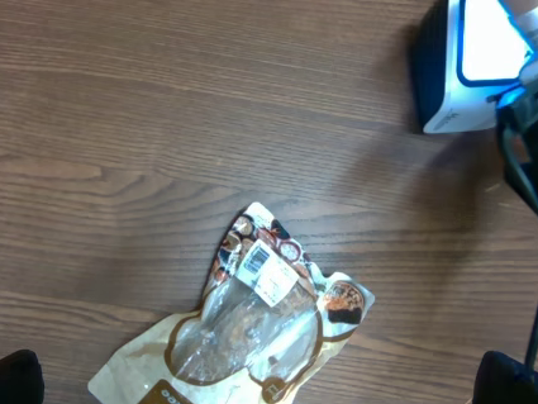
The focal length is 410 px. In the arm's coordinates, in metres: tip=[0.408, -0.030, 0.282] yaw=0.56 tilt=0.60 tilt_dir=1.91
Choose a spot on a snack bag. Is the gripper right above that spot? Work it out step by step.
Snack bag: at (198, 385)
Going straight down, the gripper lands at: (206, 307)
Gap right in the picture ≈ -0.006 m
Gap up in the picture ≈ -0.064 m
Picture right, in the arm's axes = (cos(yaw), sin(yaw)) = (cos(0.56), sin(0.56)) = (0.847, 0.531)
Picture up, in the arm's axes = (-sin(yaw), cos(yaw)) = (-0.531, 0.847)
Move = gap right · picture right + gap up · picture up = -0.006 · (0.847, 0.531) + (-0.064) · (-0.531, 0.847) = (0.029, -0.057) m
New position = tip + move = (0.408, -0.030) + (0.029, -0.057) = (0.437, -0.087) m
Distance to move = √(0.029² + (-0.057)²) = 0.064 m
Lined up (within 0.02 m)? 0.064 ≥ 0.02, so no
